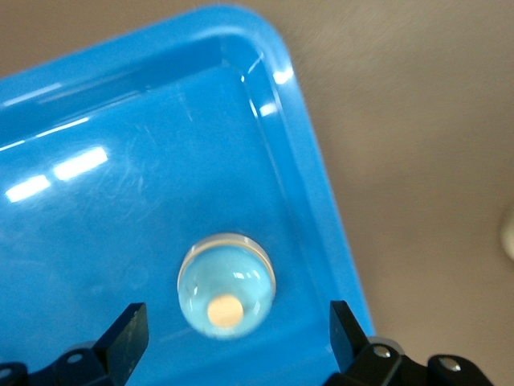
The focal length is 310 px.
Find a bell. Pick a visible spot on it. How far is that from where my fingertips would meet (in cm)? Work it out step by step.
Where the fingertips would meet: at (238, 307), depth ≈ 16.4 cm
Bell: at (226, 285), depth ≈ 18.5 cm
Ahead = object depth − fingertip depth = 18.5 − 16.4 = 2.1 cm
Right of the fingertips ≈ -0.8 cm
Down from the fingertips ≈ -0.5 cm
Straight-line distance = √(ahead² + right² + down²) = √(2.1² + (-0.8)² + (-0.5)²) = 2.3 cm
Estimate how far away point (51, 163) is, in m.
0.197
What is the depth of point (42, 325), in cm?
21.8
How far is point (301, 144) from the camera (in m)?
0.176
